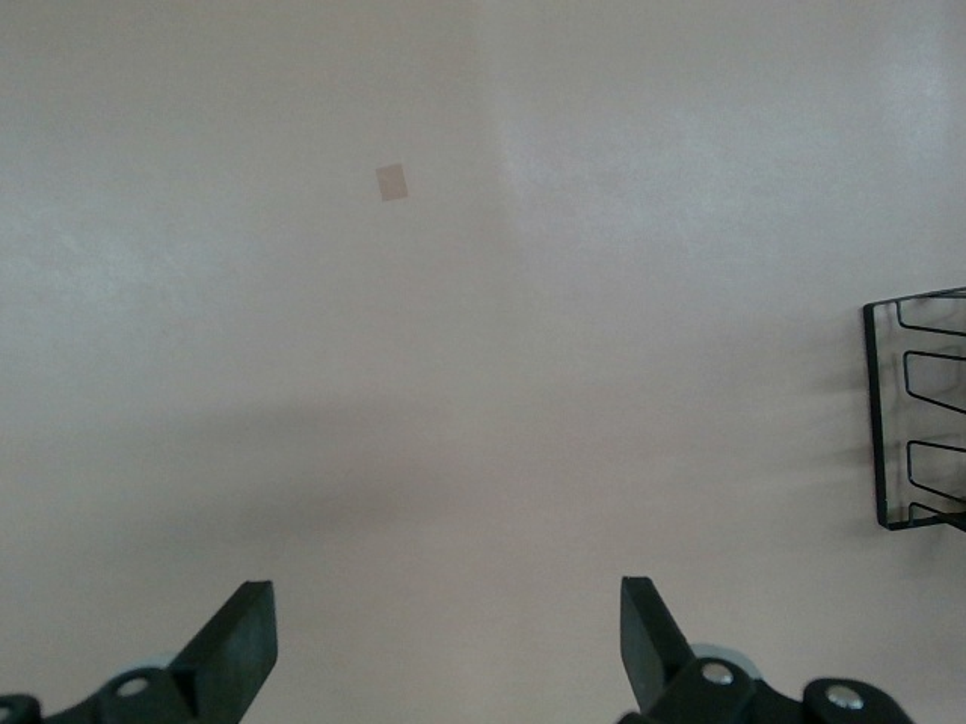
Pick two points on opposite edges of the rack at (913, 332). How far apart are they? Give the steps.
Real span ≈ 23.0 cm
Edges: (914, 294), (914, 527)
Apparent span = 527 - 294 = 233 px
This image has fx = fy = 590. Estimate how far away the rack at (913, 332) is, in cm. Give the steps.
Distance from the camera = focal length * real span / apparent span = 590 * 23.0 / 233 = 58.2 cm
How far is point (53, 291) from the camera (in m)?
0.531
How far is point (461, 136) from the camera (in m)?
0.521
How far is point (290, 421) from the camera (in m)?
0.552
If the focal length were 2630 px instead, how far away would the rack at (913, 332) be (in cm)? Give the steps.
Distance from the camera = focal length * real span / apparent span = 2630 * 23.0 / 233 = 259.6 cm
